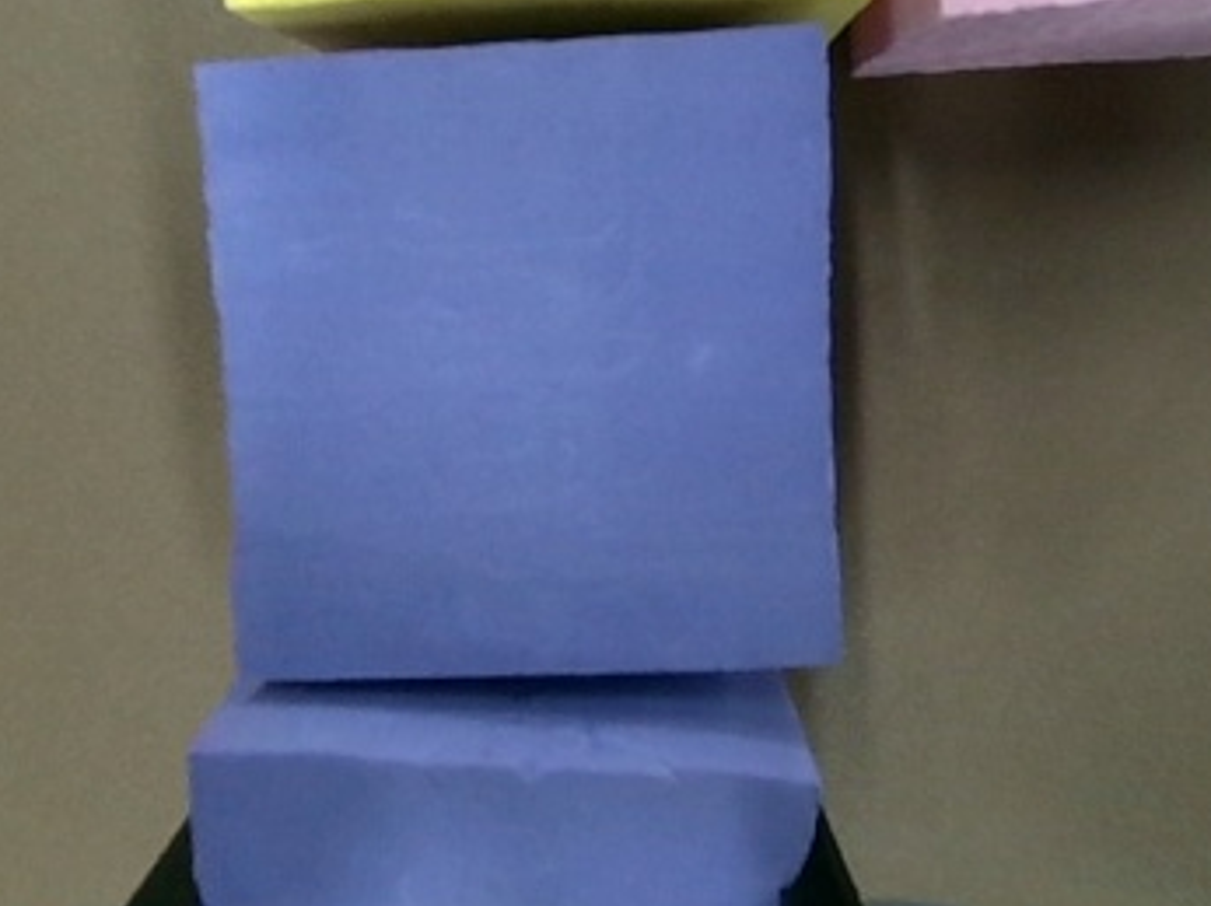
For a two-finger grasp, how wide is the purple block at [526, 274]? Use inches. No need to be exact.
2 in

